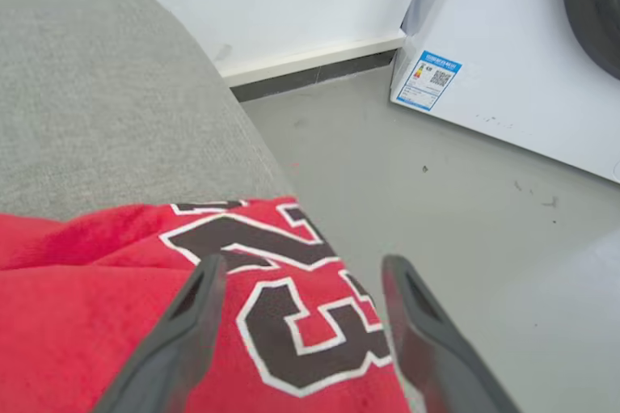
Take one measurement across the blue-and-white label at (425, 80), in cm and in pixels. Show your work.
Physical size: about 11.8 cm
Opposite edges: (407, 106), (443, 57)
Size in the image = sqrt((443 - 407)^2 + (106 - 57)^2) = 61 px
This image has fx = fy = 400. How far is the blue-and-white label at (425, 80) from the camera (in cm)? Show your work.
Depth = focal length * physical size / size in the image = 400 * 11.8 / 61 = 77.4 cm
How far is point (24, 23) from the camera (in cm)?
22.3
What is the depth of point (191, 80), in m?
0.244
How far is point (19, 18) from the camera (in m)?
0.223
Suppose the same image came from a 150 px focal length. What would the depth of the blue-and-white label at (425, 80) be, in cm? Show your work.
Depth = focal length * physical size / size in the image = 150 * 11.8 / 61 = 29.0 cm
